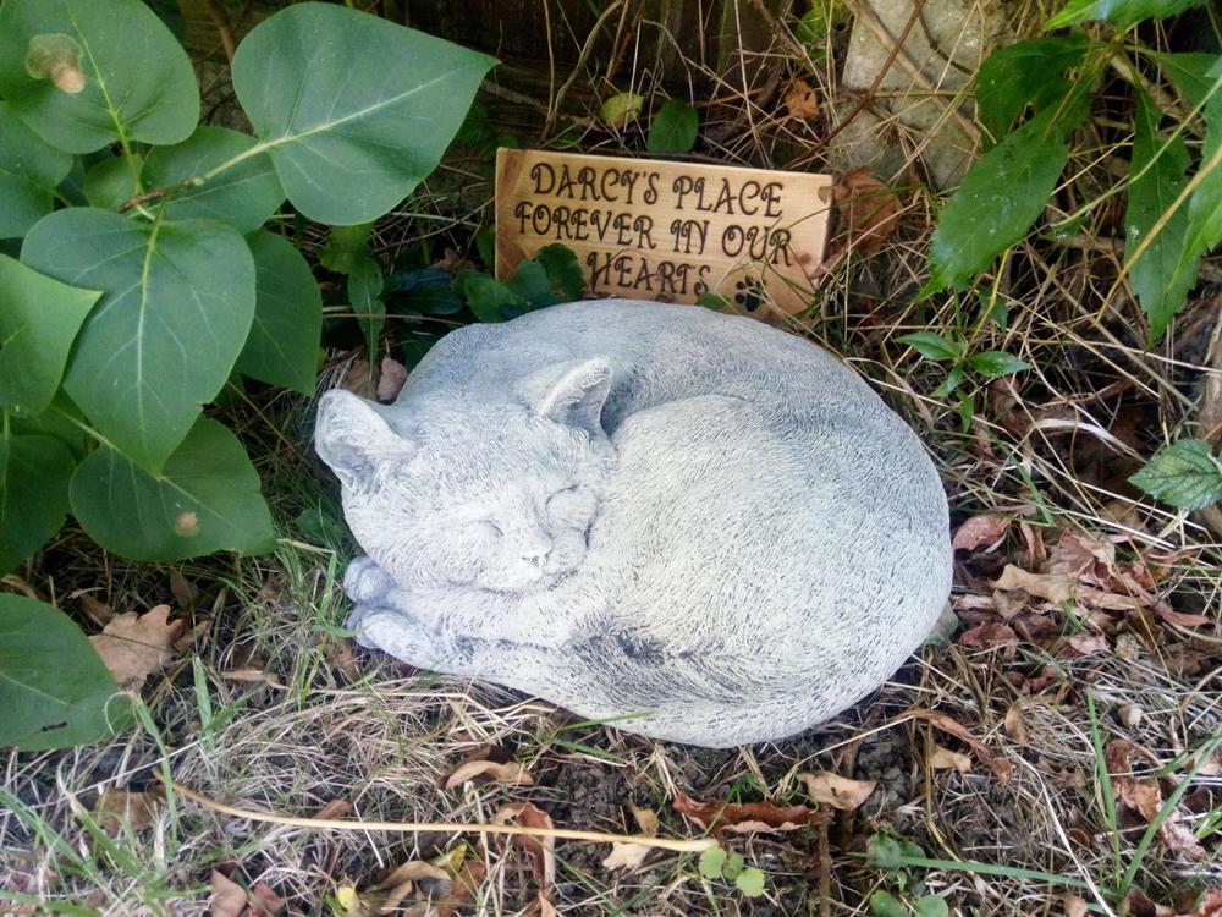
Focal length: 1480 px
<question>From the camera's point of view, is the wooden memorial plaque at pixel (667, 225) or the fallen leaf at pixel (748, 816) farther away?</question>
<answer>The wooden memorial plaque</answer>
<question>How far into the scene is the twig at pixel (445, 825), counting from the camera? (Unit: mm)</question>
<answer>644 mm</answer>
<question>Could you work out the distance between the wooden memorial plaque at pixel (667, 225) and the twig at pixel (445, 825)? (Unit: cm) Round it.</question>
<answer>36 cm</answer>
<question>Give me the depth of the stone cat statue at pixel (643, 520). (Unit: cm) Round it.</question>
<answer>61 cm</answer>
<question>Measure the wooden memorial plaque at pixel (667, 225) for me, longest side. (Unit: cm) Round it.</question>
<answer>19 cm</answer>
